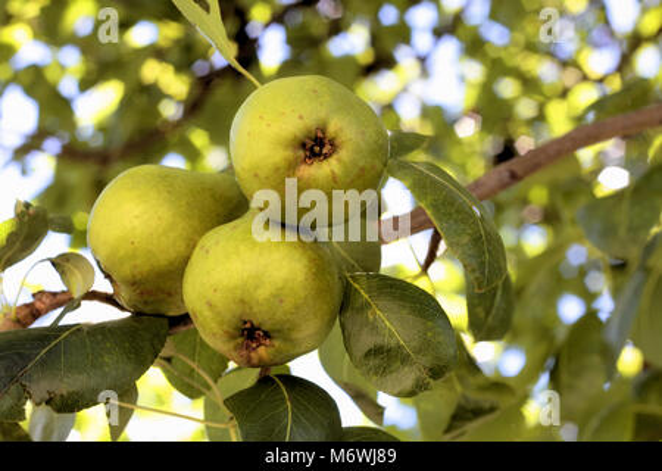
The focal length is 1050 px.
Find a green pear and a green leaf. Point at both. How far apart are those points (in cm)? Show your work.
Green pear: pixel (156, 230), depth ~ 44.6 cm
Green leaf: pixel (456, 220), depth ~ 43.2 cm
Difference in the image plane ~ 12.6 cm
Depth difference = 44.6 - 43.2 = 1.4 cm
Distance = sqrt(difference in the image plane**2 + depth difference**2) = sqrt(12.6**2 + 1.4**2) = 12.7 cm
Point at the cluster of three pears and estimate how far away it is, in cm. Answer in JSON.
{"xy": [230, 253], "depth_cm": 42.3}
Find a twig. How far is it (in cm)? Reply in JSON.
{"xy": [431, 250], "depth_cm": 58.7}
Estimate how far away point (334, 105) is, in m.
0.429
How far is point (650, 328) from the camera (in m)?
0.672
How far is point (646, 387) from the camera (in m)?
0.749
